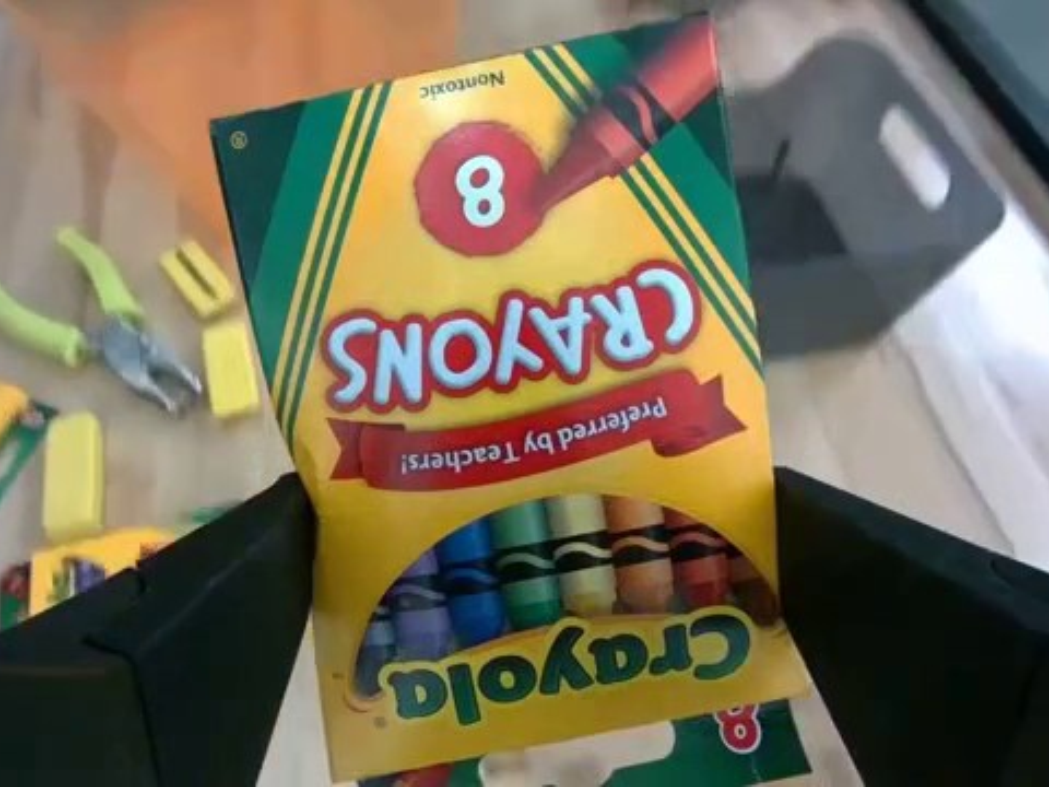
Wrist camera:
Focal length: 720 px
Input: Laying a cloth over one half of the frame, right or left, which half leaves the yellow eraser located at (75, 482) covered?
Output: left
Input: If the yellow eraser gets towed away from the middle of the image, which side goes first, right or left?
Output: left
